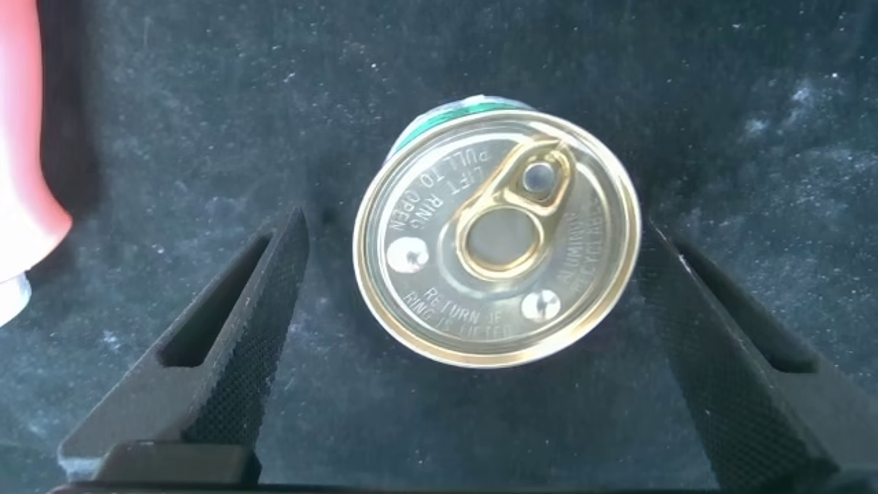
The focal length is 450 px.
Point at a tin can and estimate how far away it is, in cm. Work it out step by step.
Position in the image: (498, 227)
Edge pixels: (435, 360), (556, 117)
Apparent span = √((556 - 435)² + (360 - 117)²) = 271 px
Physical span ≈ 6.4 cm
Depth = focal length × physical span / apparent span = 450 × 6.4 / 271 = 10.6 cm
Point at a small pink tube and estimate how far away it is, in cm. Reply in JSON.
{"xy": [34, 220], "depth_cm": 11.6}
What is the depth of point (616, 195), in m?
0.095
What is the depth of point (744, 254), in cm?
14.0
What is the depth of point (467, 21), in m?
0.110
